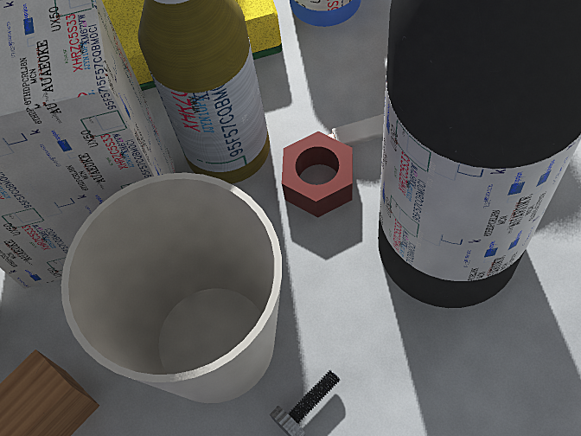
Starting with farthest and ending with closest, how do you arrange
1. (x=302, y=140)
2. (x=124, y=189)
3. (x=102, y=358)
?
(x=302, y=140)
(x=124, y=189)
(x=102, y=358)

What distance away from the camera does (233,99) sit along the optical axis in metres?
0.375

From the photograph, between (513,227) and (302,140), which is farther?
(302,140)

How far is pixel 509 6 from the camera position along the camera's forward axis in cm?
21.2

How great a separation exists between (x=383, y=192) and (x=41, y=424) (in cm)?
19.2

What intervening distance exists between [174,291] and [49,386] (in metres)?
0.079

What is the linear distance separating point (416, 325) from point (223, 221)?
0.121 m

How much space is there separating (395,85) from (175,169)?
0.213m

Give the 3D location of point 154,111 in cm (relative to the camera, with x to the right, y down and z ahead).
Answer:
(-8.4, -6.6, 47.0)

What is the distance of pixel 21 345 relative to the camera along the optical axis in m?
0.411

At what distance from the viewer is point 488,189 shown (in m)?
0.279

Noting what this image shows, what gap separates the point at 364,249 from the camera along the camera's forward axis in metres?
0.419

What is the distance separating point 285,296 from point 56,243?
0.122 m

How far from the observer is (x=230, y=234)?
35.7cm

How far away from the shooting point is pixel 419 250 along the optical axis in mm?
348

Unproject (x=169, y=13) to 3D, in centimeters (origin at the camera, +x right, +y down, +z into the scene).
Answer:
(-5.2, -8.8, 32.7)

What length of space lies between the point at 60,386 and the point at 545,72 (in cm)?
25.5

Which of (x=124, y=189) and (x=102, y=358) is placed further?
(x=124, y=189)

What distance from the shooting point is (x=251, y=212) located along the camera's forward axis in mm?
323

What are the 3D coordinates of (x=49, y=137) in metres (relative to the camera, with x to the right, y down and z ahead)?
(-0.097, -0.033, 0.308)

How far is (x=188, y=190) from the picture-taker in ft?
1.101

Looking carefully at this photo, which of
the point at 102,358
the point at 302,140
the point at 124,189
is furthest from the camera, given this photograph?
the point at 302,140
